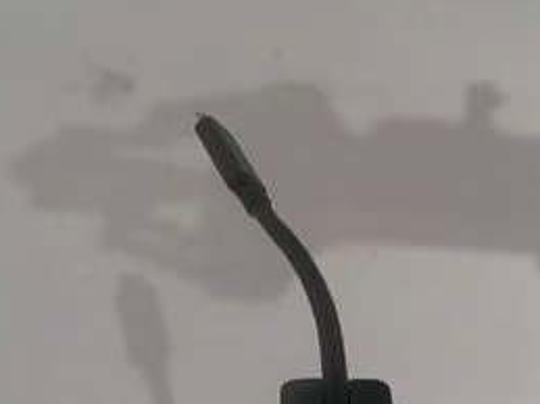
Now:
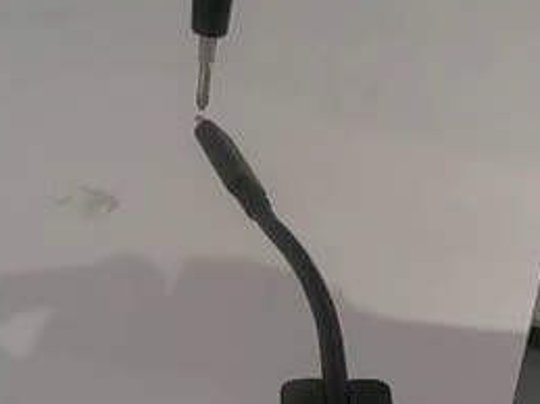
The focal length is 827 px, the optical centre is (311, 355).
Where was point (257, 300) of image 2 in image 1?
[308, 195]
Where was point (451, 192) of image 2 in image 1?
[534, 55]
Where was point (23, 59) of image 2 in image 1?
out of view
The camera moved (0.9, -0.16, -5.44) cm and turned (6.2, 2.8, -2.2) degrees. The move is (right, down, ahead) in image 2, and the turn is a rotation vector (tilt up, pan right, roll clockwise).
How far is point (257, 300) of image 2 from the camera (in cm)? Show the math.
Match in image 1: (308, 195)
Lens distortion: small
With the camera's turn undone = (308, 195) rotated by (-6.2, -2.8, 2.2) degrees = (272, 285)
Shift in x = 272 - 257 = 15 px
Pixels from centre = 272 - 311 = -39 px
Depth = (focal length · move right - pixels from centre · move ahead) / shift = (827 · 0.9 - (-39) · (-5.44)) / 15 = (744.3 - 212.16) / 15 = 532.14 / 15 = 35.5 cm
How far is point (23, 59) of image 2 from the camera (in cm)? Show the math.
Match in image 1: out of view, so can't triangulate
Depth ≈ 43.3 cm
